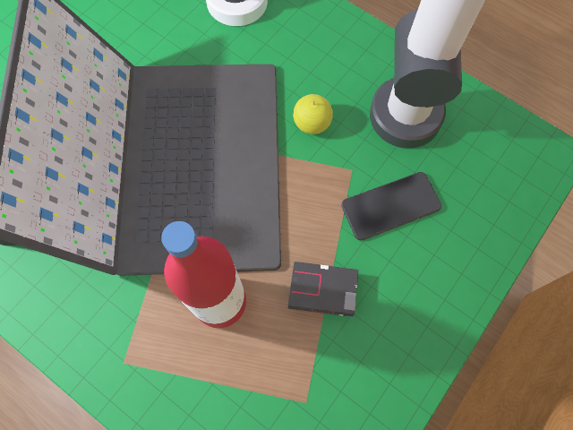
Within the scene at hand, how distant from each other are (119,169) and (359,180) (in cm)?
36.9

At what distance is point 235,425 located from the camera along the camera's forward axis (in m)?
0.72

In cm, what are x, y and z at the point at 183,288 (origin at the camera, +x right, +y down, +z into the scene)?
(-10.9, 7.8, 57.4)

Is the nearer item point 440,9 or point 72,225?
point 440,9

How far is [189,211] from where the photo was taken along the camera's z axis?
81.2cm

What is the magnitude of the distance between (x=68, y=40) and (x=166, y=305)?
0.40 m

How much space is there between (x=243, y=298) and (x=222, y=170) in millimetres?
212

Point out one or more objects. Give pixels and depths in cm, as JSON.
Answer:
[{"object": "laptop", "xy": [128, 151], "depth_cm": 84.9}, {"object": "phone", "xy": [390, 205], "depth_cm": 81.7}, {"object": "box", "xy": [323, 288], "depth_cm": 75.7}, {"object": "bottle", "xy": [202, 276], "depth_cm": 56.1}]

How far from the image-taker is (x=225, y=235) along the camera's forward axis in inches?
31.48

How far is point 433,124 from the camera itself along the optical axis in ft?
2.74

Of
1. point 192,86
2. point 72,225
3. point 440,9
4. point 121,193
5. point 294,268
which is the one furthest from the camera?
point 192,86

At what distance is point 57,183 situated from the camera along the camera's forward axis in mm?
704

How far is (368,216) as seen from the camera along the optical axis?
31.94 inches

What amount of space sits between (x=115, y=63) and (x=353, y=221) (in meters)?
0.45

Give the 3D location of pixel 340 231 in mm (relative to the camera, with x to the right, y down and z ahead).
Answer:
(83, 25, 813)

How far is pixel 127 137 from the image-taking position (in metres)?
0.86

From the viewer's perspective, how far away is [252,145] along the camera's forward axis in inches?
33.51

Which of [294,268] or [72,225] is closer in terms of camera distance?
[72,225]
